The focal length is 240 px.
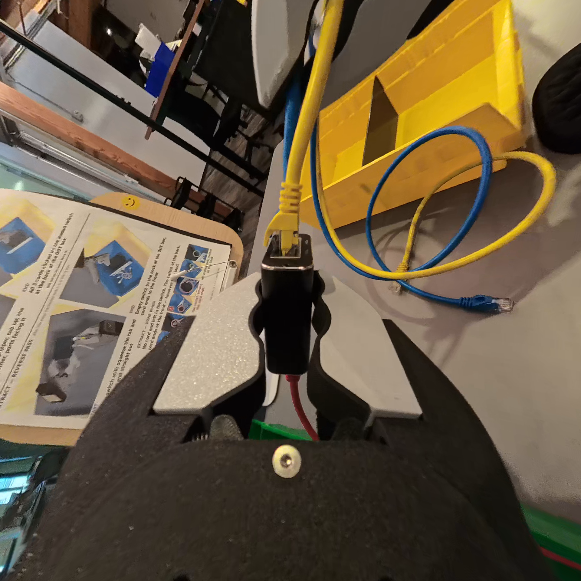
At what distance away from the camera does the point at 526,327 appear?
0.21 metres

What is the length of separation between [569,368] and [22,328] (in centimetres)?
54.9

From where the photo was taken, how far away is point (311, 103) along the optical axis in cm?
8.5

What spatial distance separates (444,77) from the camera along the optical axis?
0.35m

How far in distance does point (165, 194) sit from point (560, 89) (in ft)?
10.38

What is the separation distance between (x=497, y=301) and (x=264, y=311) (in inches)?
9.41

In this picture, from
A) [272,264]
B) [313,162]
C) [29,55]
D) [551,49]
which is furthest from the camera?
[29,55]

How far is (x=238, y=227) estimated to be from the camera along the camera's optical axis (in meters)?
2.69

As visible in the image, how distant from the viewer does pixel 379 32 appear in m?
0.09

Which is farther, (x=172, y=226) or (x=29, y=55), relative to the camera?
(x=29, y=55)

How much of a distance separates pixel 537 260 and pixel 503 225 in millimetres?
50

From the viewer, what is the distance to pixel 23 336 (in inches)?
11.50

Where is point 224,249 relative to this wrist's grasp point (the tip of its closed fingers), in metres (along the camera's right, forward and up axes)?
(-0.108, 0.259, 0.060)

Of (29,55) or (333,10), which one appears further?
(29,55)

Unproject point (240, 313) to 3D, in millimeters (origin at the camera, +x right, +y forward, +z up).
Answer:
(-19, 95, -9)

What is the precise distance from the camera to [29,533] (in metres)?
3.56

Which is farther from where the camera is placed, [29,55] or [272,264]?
[29,55]

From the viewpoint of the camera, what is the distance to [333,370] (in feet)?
0.24

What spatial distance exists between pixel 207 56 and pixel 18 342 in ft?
4.57

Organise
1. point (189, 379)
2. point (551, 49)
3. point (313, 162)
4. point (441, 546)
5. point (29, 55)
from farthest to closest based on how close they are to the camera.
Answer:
point (29, 55), point (551, 49), point (313, 162), point (189, 379), point (441, 546)

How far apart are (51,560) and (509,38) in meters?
0.46

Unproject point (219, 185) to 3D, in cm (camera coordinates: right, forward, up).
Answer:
(-120.1, 412.6, 178.5)

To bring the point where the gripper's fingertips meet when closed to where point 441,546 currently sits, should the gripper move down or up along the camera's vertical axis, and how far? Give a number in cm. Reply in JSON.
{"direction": "down", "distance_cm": 5.0}

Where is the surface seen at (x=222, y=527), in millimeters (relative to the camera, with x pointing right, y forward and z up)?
(-11, 41, -40)

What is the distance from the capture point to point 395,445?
0.06 m

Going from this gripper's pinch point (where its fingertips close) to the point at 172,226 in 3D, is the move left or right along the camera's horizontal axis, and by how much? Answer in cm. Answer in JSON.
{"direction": "left", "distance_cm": 18.7}

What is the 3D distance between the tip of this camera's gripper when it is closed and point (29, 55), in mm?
6306
